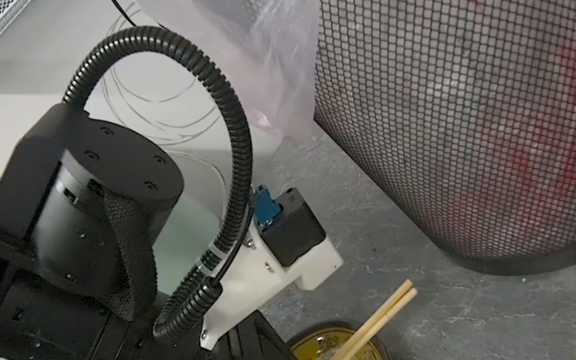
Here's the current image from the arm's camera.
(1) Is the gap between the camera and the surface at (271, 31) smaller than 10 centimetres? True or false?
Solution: false
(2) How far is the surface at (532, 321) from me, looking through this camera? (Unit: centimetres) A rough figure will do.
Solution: around 26 centimetres
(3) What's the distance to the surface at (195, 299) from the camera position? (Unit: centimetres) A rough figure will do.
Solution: around 22 centimetres
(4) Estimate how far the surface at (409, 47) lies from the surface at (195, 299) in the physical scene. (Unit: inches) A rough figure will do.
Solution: around 5 inches
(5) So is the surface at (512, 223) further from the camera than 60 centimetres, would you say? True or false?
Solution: false
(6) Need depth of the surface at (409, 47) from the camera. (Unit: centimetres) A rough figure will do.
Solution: around 20 centimetres
